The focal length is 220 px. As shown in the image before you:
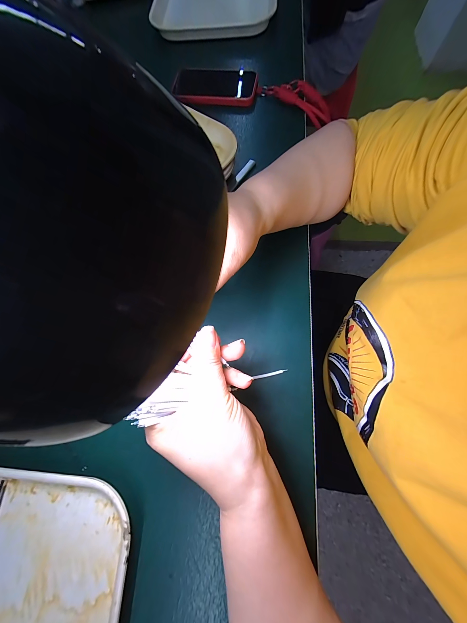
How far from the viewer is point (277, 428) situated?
22.2 centimetres

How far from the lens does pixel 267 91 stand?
35.9 centimetres

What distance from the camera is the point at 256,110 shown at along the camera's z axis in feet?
1.17

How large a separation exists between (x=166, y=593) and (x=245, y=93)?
67.8 centimetres

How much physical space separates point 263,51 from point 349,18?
0.47 metres

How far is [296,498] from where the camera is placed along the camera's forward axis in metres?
0.20

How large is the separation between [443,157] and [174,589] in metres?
0.41

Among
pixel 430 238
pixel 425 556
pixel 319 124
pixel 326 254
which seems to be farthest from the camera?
pixel 326 254

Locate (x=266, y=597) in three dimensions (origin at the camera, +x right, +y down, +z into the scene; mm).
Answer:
(18, 158, 123)

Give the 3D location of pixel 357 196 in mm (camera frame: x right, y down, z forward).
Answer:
(135, -125, 242)

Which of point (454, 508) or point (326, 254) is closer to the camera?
point (454, 508)

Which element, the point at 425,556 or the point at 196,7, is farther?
the point at 196,7

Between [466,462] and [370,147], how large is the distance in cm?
26.0

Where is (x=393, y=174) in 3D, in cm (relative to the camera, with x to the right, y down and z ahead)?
(14.5, -12.4, 20.1)

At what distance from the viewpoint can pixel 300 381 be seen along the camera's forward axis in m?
0.23

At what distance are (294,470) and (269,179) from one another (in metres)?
0.26

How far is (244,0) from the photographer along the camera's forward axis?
19.94 inches

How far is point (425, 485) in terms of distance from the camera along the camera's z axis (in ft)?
0.47

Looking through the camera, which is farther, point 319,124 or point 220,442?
point 319,124

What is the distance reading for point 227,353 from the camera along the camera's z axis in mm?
164

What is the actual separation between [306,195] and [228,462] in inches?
8.80

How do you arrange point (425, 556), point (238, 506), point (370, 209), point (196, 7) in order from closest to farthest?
1. point (238, 506)
2. point (425, 556)
3. point (370, 209)
4. point (196, 7)

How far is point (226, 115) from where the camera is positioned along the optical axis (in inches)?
14.12
